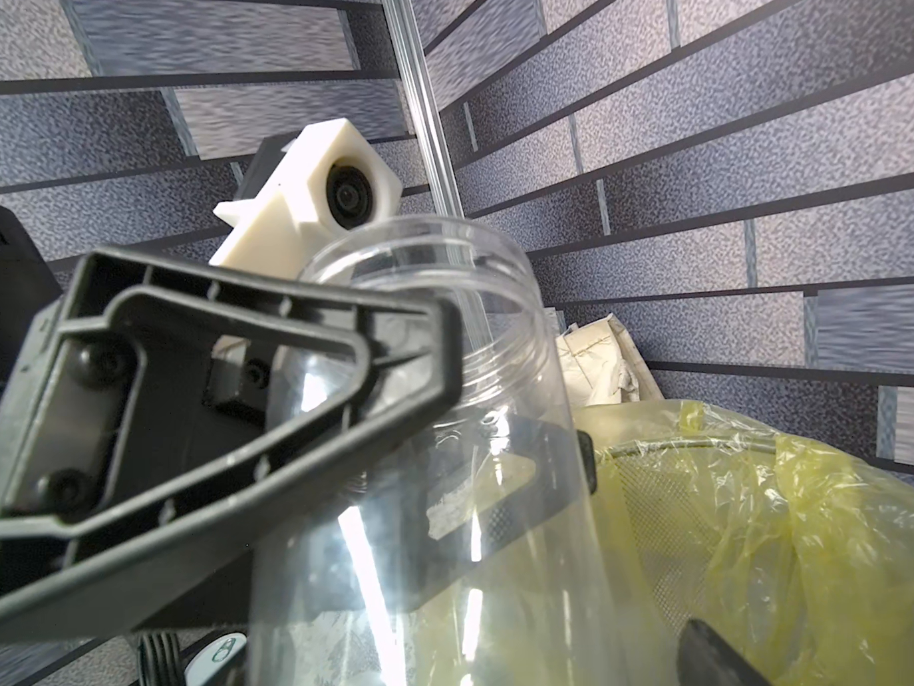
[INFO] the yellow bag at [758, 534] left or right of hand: right
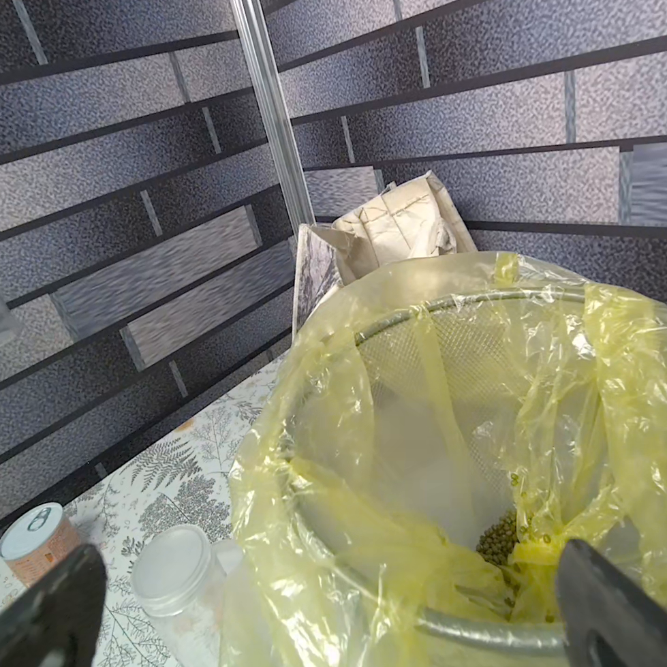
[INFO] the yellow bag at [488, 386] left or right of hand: right
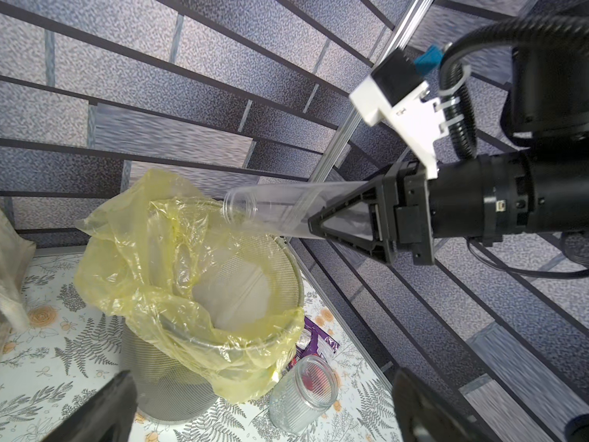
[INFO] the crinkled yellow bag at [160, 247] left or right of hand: left
